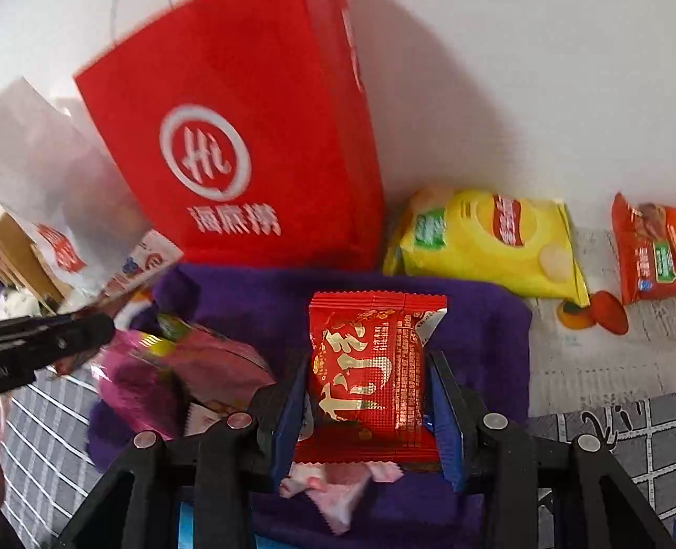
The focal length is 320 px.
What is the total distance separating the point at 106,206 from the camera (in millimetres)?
288

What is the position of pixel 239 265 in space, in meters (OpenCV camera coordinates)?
(-0.096, -0.009, 0.306)

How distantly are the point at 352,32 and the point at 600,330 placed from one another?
32.7 cm

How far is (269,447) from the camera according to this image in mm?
70

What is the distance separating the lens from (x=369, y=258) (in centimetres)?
27.0

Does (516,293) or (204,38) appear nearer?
(204,38)

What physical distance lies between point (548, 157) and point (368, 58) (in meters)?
0.197

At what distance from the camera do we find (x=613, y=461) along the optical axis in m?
0.046

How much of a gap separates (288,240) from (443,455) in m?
0.214

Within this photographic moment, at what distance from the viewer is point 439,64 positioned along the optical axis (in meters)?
0.223

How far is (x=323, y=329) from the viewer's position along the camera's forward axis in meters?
0.113

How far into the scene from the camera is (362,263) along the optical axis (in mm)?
269

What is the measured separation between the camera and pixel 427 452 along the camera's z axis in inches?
3.57

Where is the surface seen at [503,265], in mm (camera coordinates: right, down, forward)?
(137, -8, 244)

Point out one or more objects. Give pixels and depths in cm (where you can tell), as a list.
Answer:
- magenta packet [193, 377]: 18.3 cm
- orange chip bag [672, 251]
- red square snack packet [375, 377]: 9.8 cm
- crumpled pink wrapper [335, 490]: 15.7 cm
- yellow chip bag [488, 240]: 25.4 cm
- red paper bag [256, 141]: 19.8 cm

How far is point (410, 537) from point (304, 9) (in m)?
0.301

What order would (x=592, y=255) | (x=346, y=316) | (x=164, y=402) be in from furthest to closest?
(x=592, y=255) > (x=164, y=402) > (x=346, y=316)

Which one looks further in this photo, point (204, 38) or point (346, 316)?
point (204, 38)
